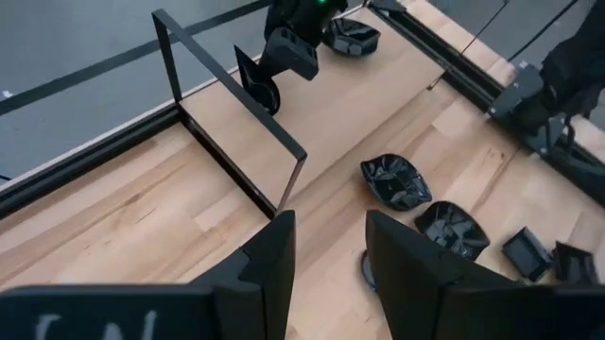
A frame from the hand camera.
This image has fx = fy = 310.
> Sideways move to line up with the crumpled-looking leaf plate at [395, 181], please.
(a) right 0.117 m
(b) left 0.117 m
(a) right 0.117 m
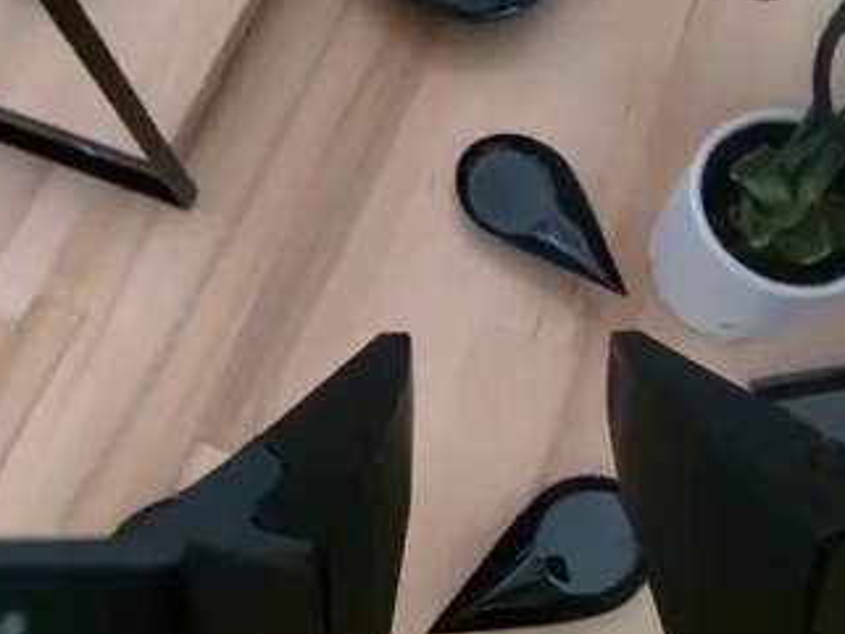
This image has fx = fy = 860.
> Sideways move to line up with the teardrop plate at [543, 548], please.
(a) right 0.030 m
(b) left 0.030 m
(a) right 0.030 m
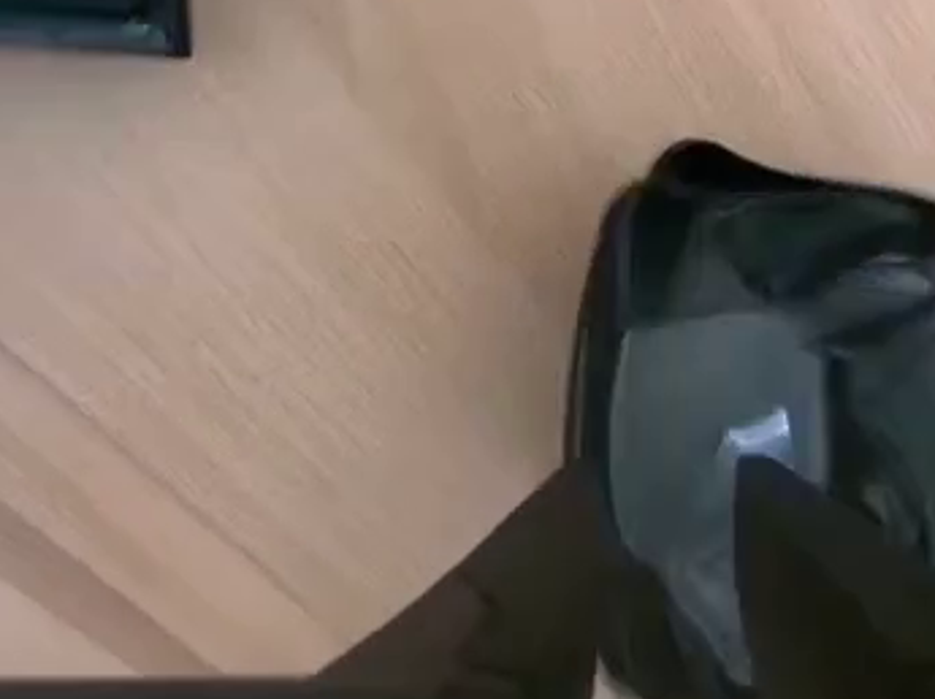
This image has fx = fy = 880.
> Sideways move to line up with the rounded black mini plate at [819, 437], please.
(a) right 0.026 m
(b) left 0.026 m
(a) right 0.026 m
